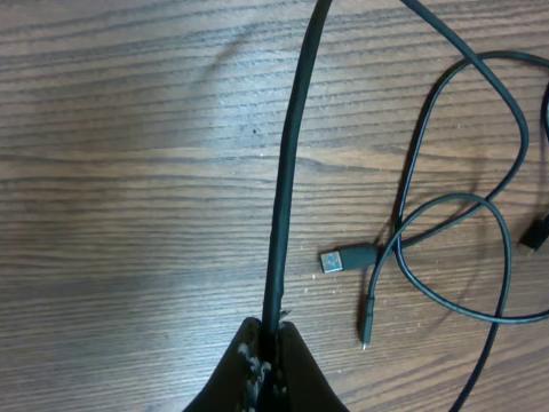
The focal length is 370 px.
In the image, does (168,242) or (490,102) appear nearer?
(168,242)

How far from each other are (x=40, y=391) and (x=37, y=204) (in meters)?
0.114

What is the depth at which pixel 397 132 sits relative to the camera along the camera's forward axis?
0.770ft

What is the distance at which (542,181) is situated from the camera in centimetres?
27.3

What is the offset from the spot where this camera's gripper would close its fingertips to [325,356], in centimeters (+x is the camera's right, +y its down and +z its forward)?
(3.7, 7.2, 16.6)

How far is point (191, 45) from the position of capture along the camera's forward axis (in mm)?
194

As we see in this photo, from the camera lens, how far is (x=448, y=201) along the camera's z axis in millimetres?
257

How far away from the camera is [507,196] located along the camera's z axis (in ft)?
0.879

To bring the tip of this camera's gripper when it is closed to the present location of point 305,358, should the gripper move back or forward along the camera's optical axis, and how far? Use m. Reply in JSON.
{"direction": "back", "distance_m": 0.024}

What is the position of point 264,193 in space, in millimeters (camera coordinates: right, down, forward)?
(-6, -7, 223)

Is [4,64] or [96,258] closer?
[4,64]

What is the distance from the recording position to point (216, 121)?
0.206m

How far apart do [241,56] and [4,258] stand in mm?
167

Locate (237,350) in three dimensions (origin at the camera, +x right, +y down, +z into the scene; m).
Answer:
(-0.007, 0.029, 0.073)

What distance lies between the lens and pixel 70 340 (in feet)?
0.702

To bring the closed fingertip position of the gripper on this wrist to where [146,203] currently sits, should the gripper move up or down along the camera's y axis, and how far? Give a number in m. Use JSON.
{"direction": "up", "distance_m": 0.036}

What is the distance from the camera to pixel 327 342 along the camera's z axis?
0.850ft

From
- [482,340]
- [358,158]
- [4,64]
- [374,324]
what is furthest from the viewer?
[482,340]

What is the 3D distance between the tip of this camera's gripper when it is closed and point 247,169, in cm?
13.4

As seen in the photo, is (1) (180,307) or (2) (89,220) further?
(1) (180,307)

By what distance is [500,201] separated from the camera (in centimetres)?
26.8

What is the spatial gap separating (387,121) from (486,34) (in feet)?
0.282

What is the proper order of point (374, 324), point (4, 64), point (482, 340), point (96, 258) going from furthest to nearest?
point (482, 340), point (374, 324), point (96, 258), point (4, 64)

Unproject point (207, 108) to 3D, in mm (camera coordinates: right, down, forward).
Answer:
(-37, -53, 203)

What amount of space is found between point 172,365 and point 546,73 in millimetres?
317

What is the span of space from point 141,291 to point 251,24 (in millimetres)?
163

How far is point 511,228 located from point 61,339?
1.029ft
